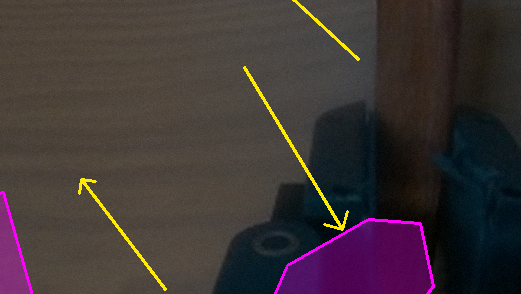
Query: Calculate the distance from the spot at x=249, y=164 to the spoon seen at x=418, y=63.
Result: approximately 62 mm
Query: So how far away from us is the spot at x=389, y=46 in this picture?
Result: approximately 80 mm
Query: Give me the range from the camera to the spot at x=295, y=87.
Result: approximately 133 mm
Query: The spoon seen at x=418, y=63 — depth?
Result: approximately 79 mm
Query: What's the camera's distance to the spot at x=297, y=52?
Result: approximately 135 mm
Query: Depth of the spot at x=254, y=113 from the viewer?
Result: approximately 137 mm
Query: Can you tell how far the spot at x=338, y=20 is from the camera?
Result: approximately 131 mm
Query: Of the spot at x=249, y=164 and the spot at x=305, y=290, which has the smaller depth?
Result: the spot at x=305, y=290
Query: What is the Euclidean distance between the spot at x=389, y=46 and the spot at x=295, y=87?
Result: approximately 53 mm
